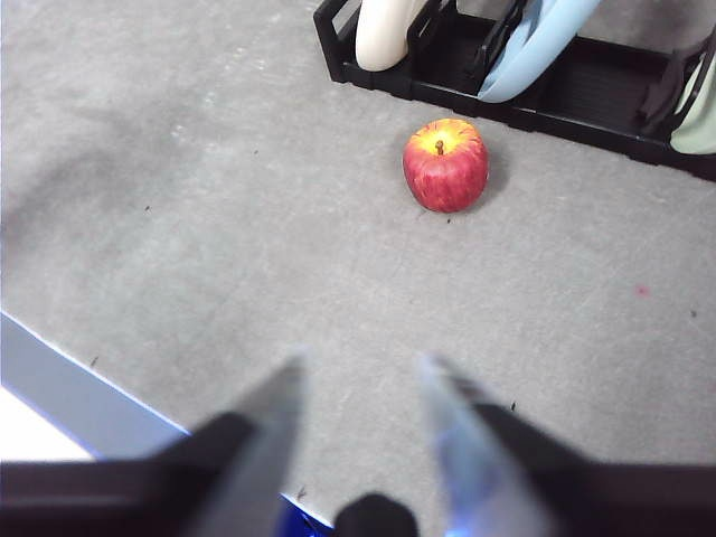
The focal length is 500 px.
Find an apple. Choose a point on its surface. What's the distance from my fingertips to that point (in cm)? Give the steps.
Where the fingertips would meet: at (366, 364), depth ~ 13.4 cm
Apple: at (445, 153), depth ~ 39.7 cm
Forward = object depth - fingertip depth = 39.7 - 13.4 = 26.3 cm
Right of the fingertips ~ 6.2 cm
Down from the fingertips ~ -11.5 cm
Distance = sqrt(forward**2 + right**2 + down**2) = sqrt(26.3**2 + 6.2**2 + (-11.5)**2) = 29.4 cm
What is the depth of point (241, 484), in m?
0.08
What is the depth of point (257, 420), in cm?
9.2
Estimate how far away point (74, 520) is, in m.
0.05
